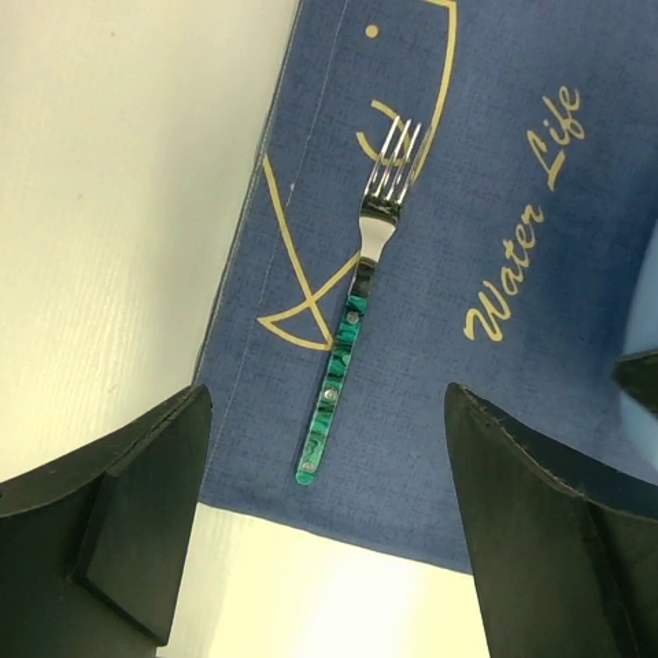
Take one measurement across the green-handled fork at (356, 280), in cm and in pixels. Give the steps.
Actual size ≈ 19.7 cm
Endpoints: (301, 449), (410, 121)
Apparent size = √((410 − 301)² + (449 − 121)²) = 346 px
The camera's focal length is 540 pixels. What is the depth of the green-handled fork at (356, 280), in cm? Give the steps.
Distance from the camera = focal length × actual size ÷ apparent size = 540 × 19.7 ÷ 346 = 30.7 cm
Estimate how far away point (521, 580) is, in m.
0.092
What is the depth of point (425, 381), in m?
0.321
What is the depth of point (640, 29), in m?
0.308
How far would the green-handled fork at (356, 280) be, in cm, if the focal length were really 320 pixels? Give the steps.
Distance from the camera = focal length × actual size ÷ apparent size = 320 × 19.7 ÷ 346 = 18.2 cm
